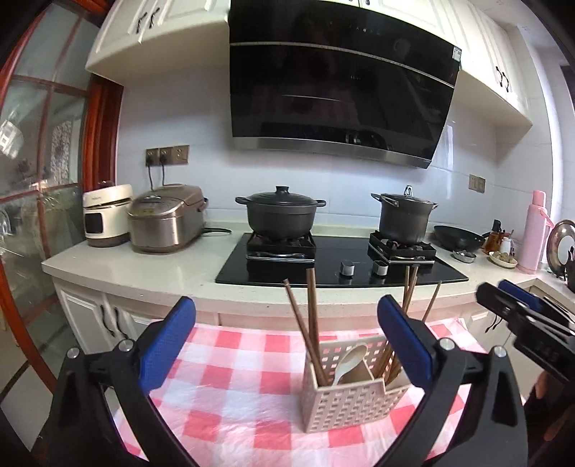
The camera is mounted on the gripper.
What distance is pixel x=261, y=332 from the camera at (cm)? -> Roughly 49.9 cm
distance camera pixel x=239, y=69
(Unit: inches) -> Roughly 24.1 in
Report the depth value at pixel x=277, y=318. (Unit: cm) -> Roughly 49.0 cm
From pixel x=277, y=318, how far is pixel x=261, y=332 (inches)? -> Roughly 2.3 in
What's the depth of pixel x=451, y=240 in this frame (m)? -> Roughly 0.842 m
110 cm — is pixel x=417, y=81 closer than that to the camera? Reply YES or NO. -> YES
